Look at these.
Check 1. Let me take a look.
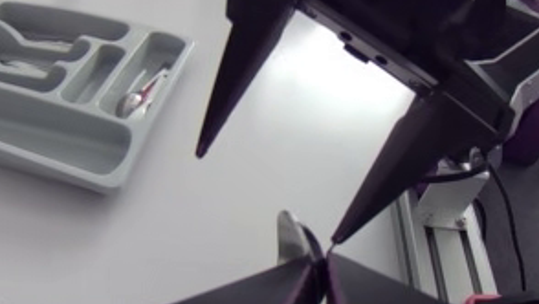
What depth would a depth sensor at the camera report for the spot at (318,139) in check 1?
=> It's about 50.9 cm away.
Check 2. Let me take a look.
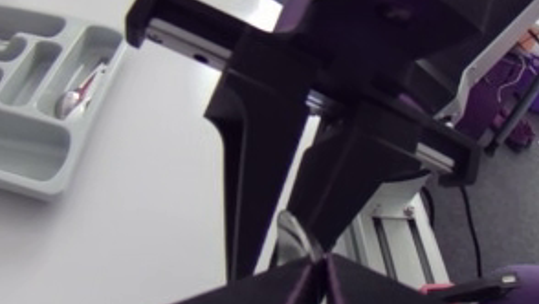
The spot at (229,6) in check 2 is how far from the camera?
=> About 72.0 cm from the camera.
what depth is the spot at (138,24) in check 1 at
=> Depth: 56.0 cm.
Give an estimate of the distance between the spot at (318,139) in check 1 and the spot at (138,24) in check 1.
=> I get 30.6 cm.
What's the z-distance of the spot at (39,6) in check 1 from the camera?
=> 54.8 cm.
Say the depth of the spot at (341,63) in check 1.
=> Estimated at 65.4 cm.
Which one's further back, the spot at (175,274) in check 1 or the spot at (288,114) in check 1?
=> The spot at (288,114) in check 1, by depth.
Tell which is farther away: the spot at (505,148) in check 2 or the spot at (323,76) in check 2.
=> The spot at (505,148) in check 2 is deeper.
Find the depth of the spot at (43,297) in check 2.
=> 30.1 cm, roughly.
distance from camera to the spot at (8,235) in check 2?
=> That's 32.9 cm.
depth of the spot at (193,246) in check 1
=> 37.7 cm.
